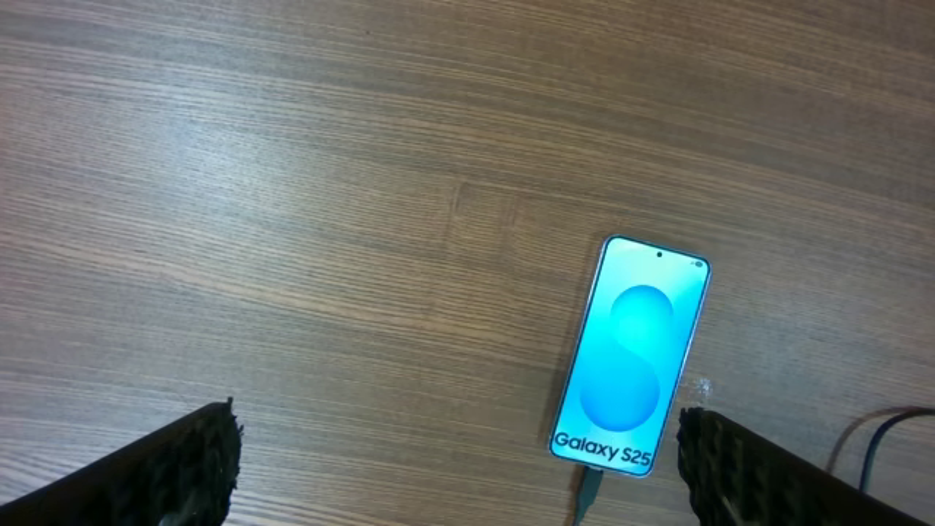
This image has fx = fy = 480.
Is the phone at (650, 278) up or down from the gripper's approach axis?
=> down
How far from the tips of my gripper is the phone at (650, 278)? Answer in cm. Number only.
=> 23.3
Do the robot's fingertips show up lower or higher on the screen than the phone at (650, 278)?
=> lower
